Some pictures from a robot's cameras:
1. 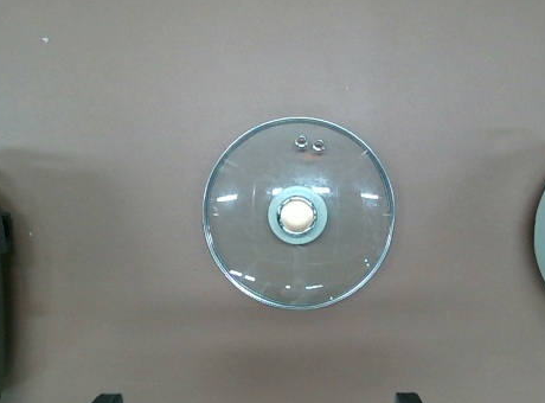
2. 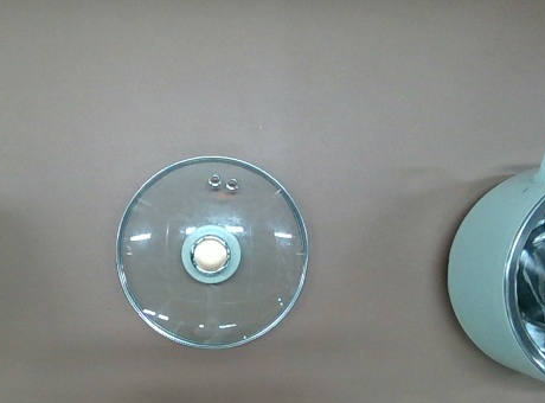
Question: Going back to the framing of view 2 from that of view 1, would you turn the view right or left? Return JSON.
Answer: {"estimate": "right"}

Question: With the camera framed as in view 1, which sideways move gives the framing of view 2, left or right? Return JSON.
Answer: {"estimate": "right"}

